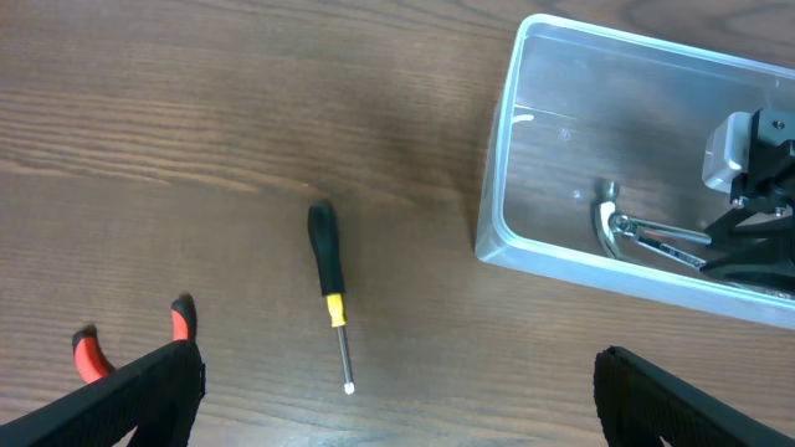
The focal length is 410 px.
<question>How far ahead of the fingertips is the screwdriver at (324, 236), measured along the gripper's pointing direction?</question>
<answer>approximately 21.6 cm</answer>
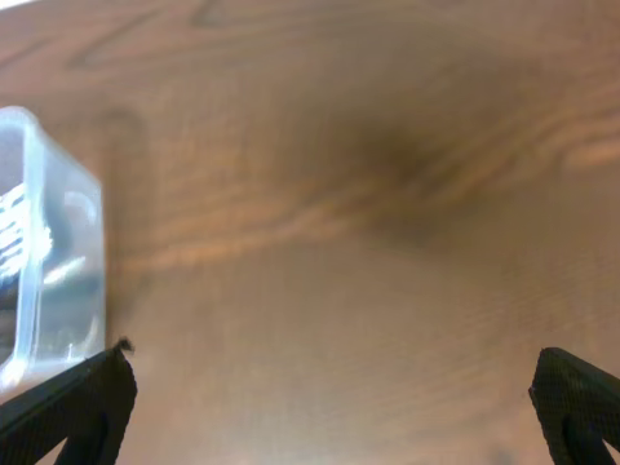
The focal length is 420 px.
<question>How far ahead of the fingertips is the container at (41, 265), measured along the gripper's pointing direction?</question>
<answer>approximately 15.9 cm</answer>
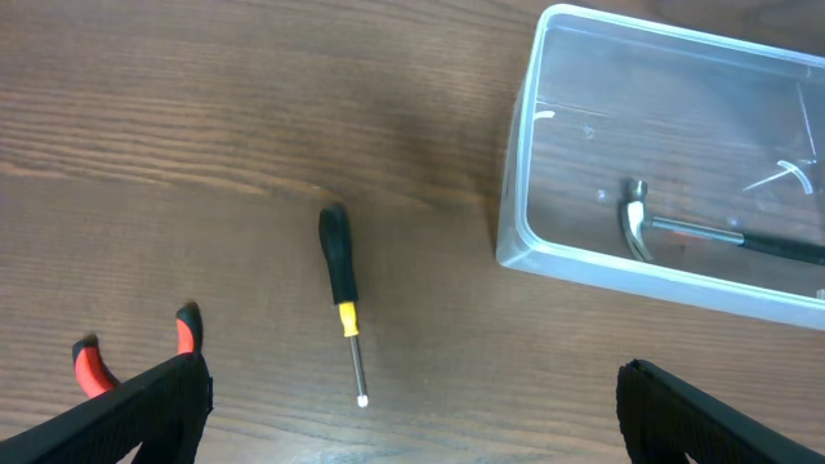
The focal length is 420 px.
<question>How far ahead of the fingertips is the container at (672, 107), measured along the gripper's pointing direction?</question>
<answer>approximately 31.0 cm</answer>
